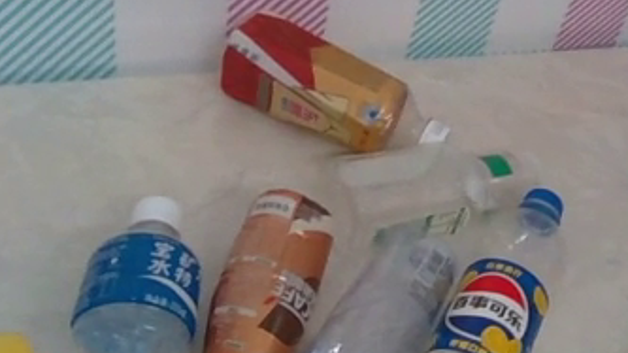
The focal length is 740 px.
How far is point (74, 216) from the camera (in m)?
0.486
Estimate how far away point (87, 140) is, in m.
0.538
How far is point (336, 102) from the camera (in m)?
0.553
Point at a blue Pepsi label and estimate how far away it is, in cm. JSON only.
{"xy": [496, 312], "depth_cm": 42.7}
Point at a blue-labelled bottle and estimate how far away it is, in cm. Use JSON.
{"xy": [140, 289], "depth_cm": 38.4}
